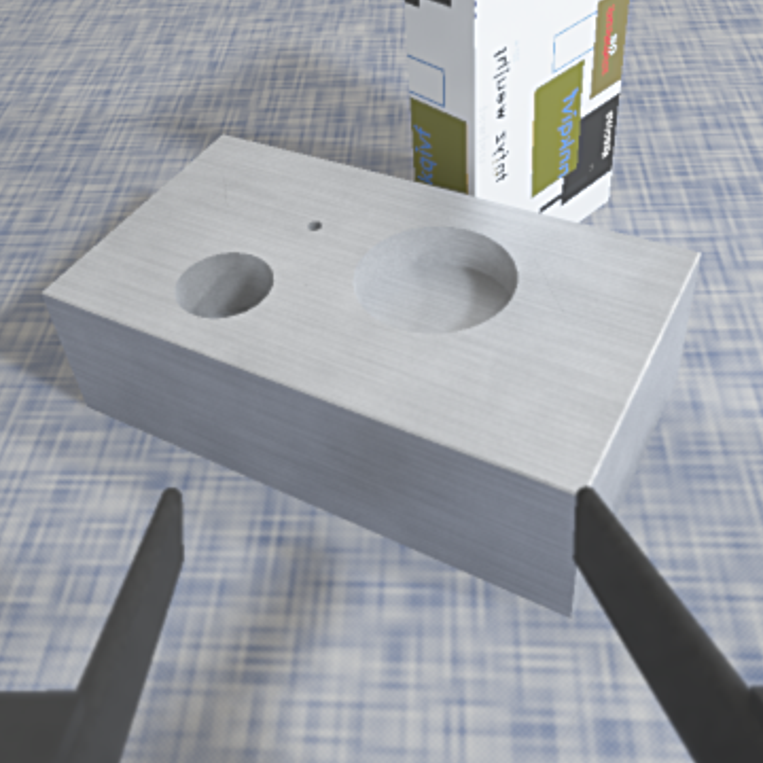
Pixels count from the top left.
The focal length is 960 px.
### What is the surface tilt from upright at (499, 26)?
0 deg.

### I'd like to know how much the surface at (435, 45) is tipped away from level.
90 deg.

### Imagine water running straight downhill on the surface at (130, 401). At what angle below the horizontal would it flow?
90 deg.

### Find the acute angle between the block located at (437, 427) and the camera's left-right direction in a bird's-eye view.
29 deg.

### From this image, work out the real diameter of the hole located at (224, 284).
0.025 m.

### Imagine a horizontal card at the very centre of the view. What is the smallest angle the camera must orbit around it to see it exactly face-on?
43 deg.

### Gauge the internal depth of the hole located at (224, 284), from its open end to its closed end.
0.020 m.

